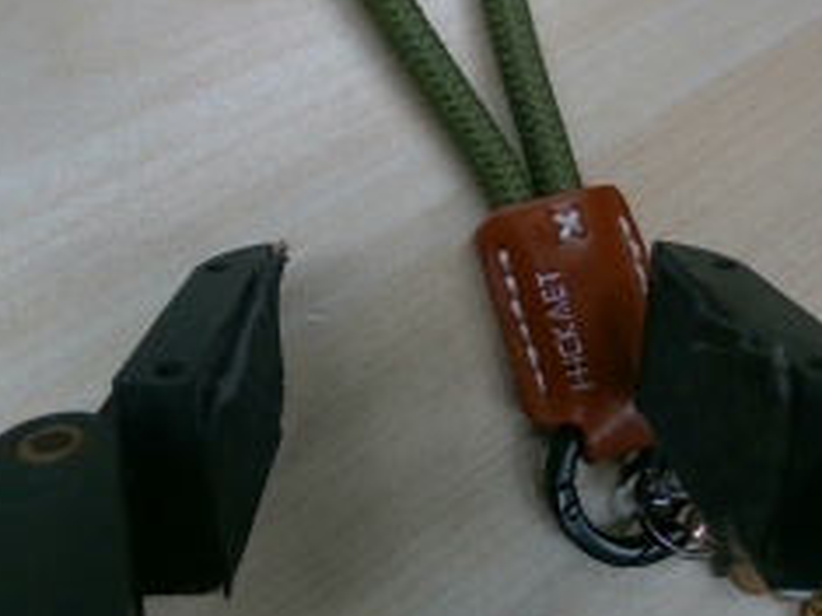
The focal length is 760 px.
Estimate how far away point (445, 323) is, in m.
0.118
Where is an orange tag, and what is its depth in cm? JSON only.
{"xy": [561, 253], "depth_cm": 10.9}
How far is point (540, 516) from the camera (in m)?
0.117
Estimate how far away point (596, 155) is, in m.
0.124
